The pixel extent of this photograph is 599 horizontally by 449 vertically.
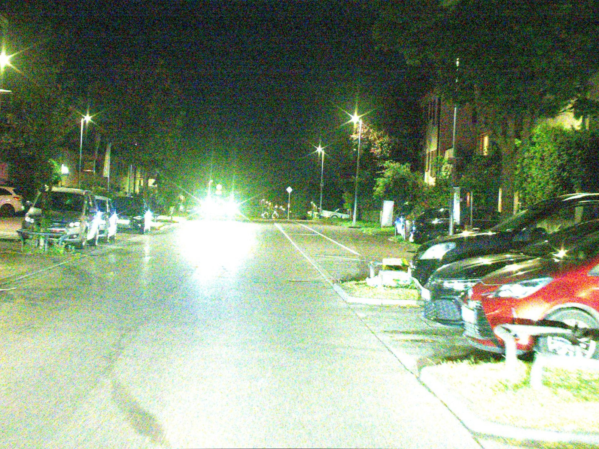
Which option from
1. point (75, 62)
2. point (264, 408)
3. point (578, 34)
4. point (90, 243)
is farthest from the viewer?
point (90, 243)

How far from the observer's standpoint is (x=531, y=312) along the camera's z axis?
11620 millimetres

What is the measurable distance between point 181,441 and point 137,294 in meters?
11.9

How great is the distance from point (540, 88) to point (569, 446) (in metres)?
12.5

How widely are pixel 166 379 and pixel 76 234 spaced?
2100 centimetres

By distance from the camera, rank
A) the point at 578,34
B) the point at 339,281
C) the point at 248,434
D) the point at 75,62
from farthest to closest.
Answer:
the point at 75,62, the point at 339,281, the point at 578,34, the point at 248,434

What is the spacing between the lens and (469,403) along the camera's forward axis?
9.41 meters

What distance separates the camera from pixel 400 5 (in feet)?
66.6

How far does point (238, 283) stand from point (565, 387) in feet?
46.5

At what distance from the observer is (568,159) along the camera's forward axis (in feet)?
115

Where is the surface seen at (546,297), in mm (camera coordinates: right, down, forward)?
(2226, 654, 11630)

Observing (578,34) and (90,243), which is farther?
(90,243)

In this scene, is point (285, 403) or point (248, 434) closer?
point (248, 434)

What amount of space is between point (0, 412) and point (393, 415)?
2800 millimetres

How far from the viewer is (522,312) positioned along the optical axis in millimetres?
11682

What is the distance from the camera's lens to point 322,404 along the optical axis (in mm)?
9719

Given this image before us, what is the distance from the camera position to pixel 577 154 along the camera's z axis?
113 ft

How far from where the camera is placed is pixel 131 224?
4994cm

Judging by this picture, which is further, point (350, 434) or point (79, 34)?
point (79, 34)

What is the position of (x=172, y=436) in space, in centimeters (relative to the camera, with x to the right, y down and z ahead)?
(-83, 138, 840)

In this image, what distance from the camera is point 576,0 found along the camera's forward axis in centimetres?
1903

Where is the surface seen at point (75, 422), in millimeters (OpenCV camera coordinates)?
(-1546, 1356, 8815)

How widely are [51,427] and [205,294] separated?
11.9 m
